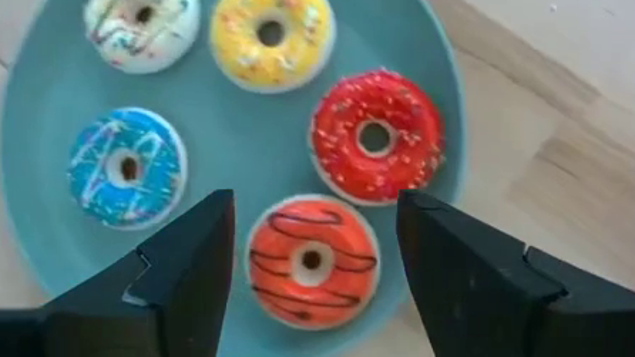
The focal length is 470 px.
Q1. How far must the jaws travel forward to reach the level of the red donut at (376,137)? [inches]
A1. 2.7 inches.

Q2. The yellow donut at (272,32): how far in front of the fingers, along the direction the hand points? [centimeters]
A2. 9.1 centimeters.

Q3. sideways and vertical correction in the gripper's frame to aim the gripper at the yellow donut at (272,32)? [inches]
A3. Left by 0.5 inches; up by 1.1 inches.

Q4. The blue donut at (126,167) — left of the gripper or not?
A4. Yes.

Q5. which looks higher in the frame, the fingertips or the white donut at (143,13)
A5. The white donut at (143,13).

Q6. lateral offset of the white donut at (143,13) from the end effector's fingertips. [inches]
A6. Left by 2.6 inches.

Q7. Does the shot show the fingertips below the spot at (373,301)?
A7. No.

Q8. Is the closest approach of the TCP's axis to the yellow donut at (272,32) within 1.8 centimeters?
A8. No.

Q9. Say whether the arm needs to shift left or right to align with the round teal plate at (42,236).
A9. Left.

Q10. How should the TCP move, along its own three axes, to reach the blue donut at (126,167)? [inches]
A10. Left by 2.9 inches; down by 0.9 inches; forward by 2.9 inches.

